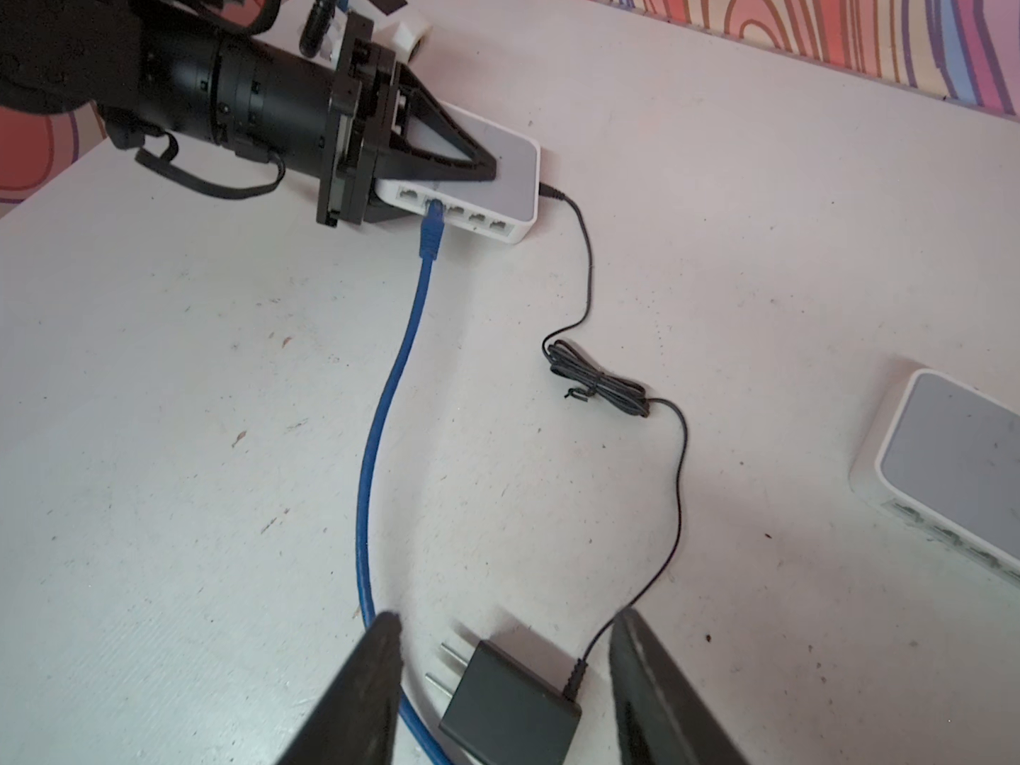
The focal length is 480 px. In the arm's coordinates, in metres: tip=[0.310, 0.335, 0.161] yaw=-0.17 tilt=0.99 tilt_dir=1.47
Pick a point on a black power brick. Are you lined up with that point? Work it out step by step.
Black power brick: at (507, 714)
Where the gripper would land if lowered vertically: (527, 649)
Offset right in the image ≈ -0.008 m
Offset up in the image ≈ -0.023 m
Image right, in the arm's axes = (cos(yaw), sin(yaw)) = (cos(-0.17), sin(-0.17)) = (0.986, -0.169)
Image up, in the arm's axes = (-sin(yaw), cos(yaw)) = (0.169, 0.986)
Move = offset right * image right + offset up * image up = -0.008 * (0.986, -0.169) + (-0.023) * (0.169, 0.986) = (-0.012, -0.021) m
Target = tip + move = (0.310, 0.335) + (-0.012, -0.021) = (0.298, 0.314) m
Length of the move = sqrt((-0.012)^2 + (-0.021)^2) = 0.024 m
Lined up (within 0.02 m)? 0.024 >= 0.02, so no
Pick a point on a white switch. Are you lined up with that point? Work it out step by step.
White switch: at (510, 154)
Where the gripper would land if lowered vertically: (527, 649)
Offset right in the image ≈ 0.001 m
Offset up in the image ≈ 0.269 m
Image right, in the arm's axes = (cos(yaw), sin(yaw)) = (cos(-0.17), sin(-0.17)) = (0.986, -0.169)
Image up, in the arm's axes = (-sin(yaw), cos(yaw)) = (0.169, 0.986)
Move = offset right * image right + offset up * image up = 0.001 * (0.986, -0.169) + 0.269 * (0.169, 0.986) = (0.046, 0.265) m
Target = tip + move = (0.310, 0.335) + (0.046, 0.265) = (0.356, 0.600) m
Length of the move = sqrt(0.046^2 + 0.265^2) = 0.269 m
Lined up (within 0.02 m)? 0.269 >= 0.02, so no
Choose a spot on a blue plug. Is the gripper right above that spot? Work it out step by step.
Blue plug: at (431, 229)
Where the gripper would land if lowered vertically: (527, 649)
Offset right in the image ≈ -0.047 m
Offset up in the image ≈ 0.206 m
Image right, in the arm's axes = (cos(yaw), sin(yaw)) = (cos(-0.17), sin(-0.17)) = (0.986, -0.169)
Image up, in the arm's axes = (-sin(yaw), cos(yaw)) = (0.169, 0.986)
Move = offset right * image right + offset up * image up = -0.047 * (0.986, -0.169) + 0.206 * (0.169, 0.986) = (-0.012, 0.211) m
Target = tip + move = (0.310, 0.335) + (-0.012, 0.211) = (0.298, 0.546) m
Length of the move = sqrt((-0.012)^2 + 0.211^2) = 0.211 m
Lined up (within 0.02 m)? 0.211 >= 0.02, so no
